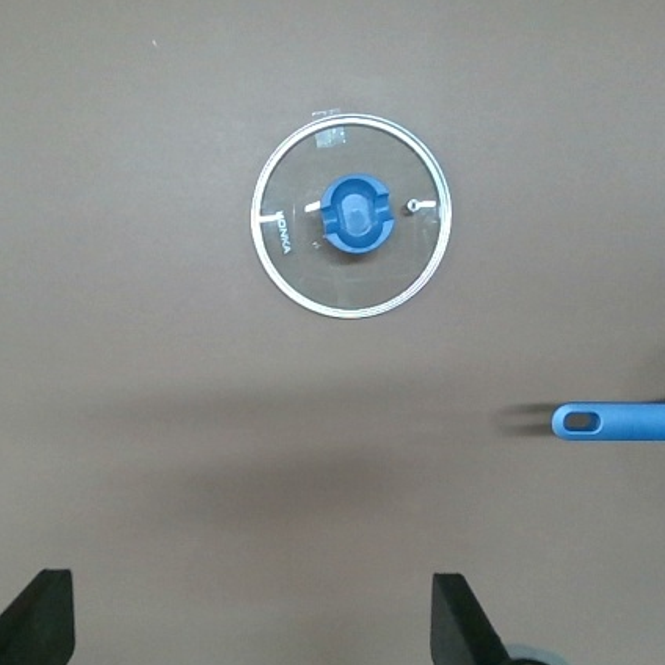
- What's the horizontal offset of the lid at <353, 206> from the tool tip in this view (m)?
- My estimate is 0.06 m right.
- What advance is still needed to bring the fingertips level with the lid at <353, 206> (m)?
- Looks like 0.33 m.
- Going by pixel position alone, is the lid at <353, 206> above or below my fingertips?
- The lid at <353, 206> appears above the fingertips in the picture.
